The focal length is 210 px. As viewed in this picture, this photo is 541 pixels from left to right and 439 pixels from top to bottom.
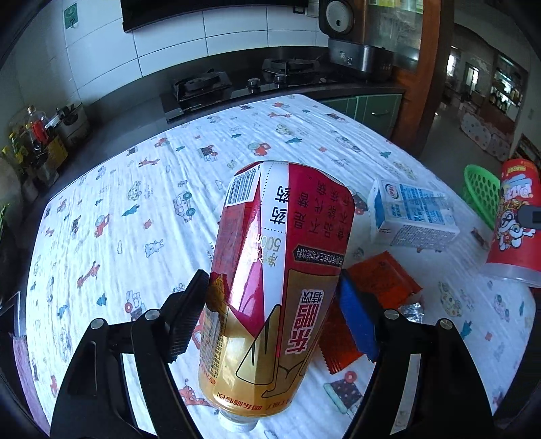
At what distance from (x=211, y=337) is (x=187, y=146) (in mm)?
353

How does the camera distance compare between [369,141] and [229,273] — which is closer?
[229,273]

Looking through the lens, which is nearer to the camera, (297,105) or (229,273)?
(229,273)

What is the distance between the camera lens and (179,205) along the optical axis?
0.844 feet

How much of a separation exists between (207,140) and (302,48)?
104.1cm

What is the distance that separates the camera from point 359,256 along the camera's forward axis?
0.201 metres

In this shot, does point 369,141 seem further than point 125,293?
Yes

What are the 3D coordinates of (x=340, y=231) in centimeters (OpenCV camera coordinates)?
(3.5, 0.7, 10.2)

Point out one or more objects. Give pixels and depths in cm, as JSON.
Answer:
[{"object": "milk carton", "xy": [411, 216], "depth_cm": 18.0}]

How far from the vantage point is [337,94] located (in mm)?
650

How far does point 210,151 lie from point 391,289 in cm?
33.0

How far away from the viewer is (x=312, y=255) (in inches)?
3.60

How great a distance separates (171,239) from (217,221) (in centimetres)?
6.0

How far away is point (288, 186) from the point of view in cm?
9.2

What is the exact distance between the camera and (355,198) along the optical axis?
0.252 m

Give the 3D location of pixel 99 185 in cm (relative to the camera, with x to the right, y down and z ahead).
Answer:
(-34.6, -6.5, 30.9)

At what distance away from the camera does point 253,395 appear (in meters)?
0.077

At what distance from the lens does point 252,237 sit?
8.9 cm
